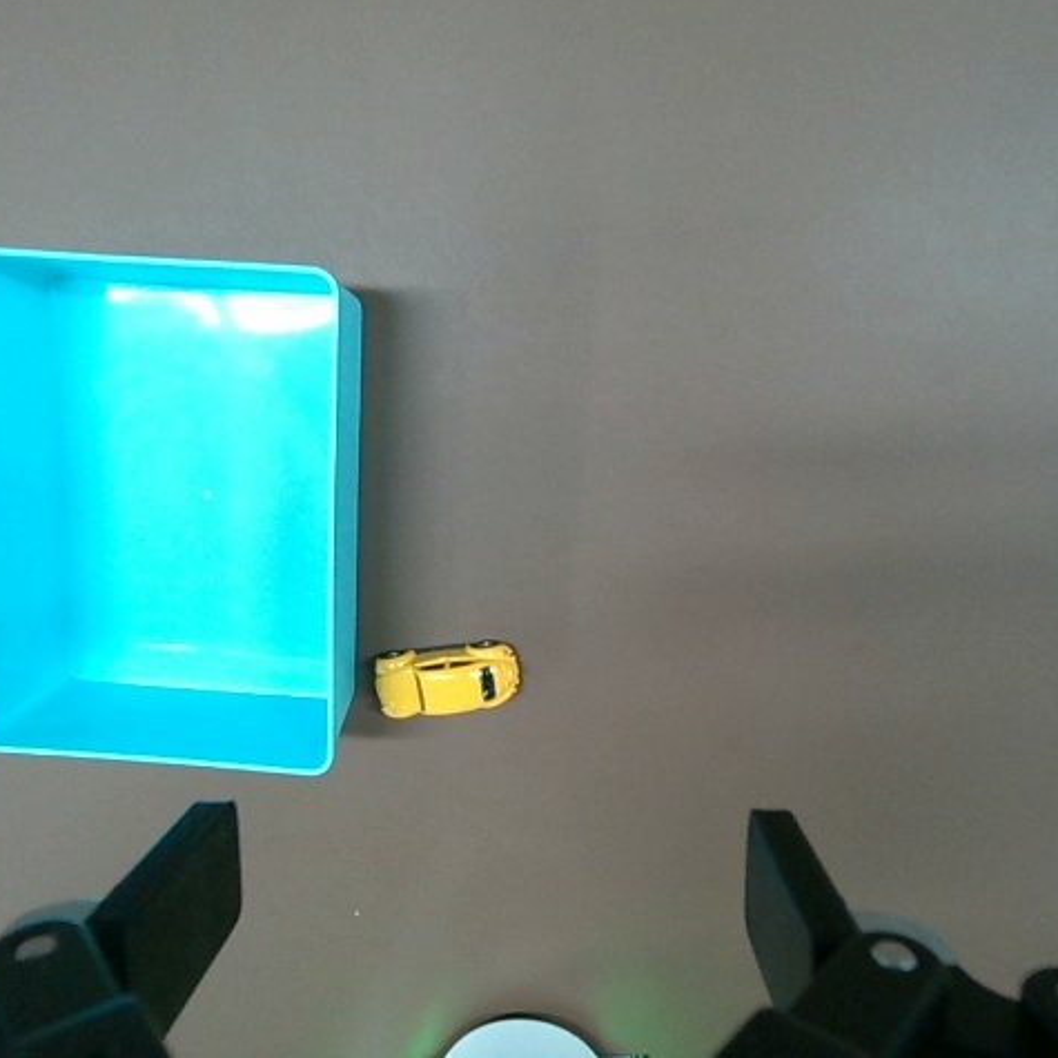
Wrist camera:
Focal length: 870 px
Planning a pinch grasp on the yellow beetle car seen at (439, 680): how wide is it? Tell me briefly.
Probably around 1.9 inches.
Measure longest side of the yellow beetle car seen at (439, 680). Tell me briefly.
Estimated 4.1 inches.
